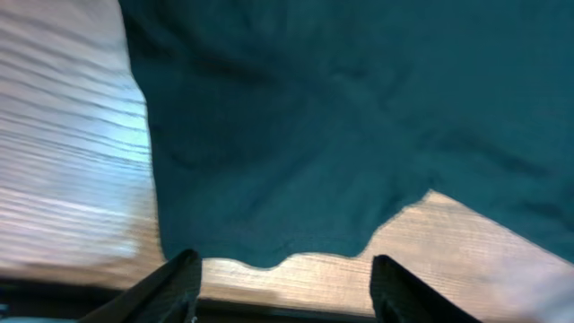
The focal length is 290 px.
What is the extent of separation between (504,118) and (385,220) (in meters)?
0.104

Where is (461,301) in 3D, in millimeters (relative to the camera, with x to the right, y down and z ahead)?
(205, 165, 341)

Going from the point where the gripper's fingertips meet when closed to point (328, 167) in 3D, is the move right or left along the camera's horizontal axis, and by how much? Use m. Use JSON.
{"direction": "right", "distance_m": 0.027}

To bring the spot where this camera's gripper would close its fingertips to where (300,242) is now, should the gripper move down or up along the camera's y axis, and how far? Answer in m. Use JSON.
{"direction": "down", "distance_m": 0.028}

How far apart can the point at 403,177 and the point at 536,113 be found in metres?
0.091

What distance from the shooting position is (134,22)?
0.122m

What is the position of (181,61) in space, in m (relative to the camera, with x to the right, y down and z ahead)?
(-0.049, -0.046, 0.133)

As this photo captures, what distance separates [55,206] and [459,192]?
0.274 meters

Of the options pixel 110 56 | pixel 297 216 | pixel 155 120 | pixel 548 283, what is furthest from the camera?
pixel 548 283

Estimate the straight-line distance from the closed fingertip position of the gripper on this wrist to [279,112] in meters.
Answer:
0.086

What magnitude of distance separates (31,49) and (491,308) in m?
0.497

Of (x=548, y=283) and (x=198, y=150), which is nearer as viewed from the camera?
(x=198, y=150)

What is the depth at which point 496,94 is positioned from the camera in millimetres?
171

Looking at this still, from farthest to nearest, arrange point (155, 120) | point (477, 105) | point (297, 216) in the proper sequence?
1. point (297, 216)
2. point (477, 105)
3. point (155, 120)

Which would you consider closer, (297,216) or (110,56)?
(110,56)

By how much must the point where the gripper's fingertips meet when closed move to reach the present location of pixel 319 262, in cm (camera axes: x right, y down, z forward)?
(2.8, 5.1, 15.1)

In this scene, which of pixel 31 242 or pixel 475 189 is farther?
pixel 475 189

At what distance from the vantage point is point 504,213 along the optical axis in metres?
0.247

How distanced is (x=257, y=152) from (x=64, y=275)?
0.171 meters

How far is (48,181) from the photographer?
0.524 feet

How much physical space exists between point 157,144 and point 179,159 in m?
0.014

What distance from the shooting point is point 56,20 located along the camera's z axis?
0.384ft

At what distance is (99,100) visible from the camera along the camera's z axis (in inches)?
5.46

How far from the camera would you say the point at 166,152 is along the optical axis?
0.525 ft

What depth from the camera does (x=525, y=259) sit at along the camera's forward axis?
303mm

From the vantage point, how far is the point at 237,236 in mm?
209

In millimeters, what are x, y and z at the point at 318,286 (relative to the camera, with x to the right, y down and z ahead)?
(29, 115, 269)
